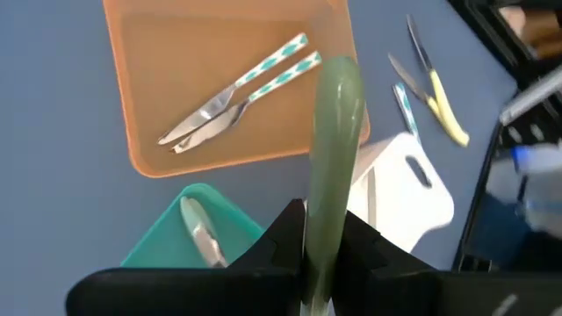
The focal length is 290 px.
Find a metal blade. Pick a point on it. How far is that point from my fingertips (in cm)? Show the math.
Where the fingertips would meet: pixel (310, 210), depth ≈ 11.0 cm
Metal blade: pixel (215, 105), depth ≈ 32.3 cm
Ahead = object depth - fingertip depth = 32.3 - 11.0 = 21.3 cm
Right of the fingertips ≈ -8.7 cm
Down from the fingertips ≈ -8.2 cm
Total distance = √(ahead² + right² + down²) = √(21.3² + (-8.7)² + (-8.2)²) = 24.4 cm
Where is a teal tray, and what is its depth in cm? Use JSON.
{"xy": [164, 249], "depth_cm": 29.2}
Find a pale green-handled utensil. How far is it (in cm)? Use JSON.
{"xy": [340, 99], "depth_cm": 5.6}
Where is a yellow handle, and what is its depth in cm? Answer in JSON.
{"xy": [445, 115], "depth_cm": 47.4}
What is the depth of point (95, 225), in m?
0.27
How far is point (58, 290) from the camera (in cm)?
25.5
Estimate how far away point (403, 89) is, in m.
0.46
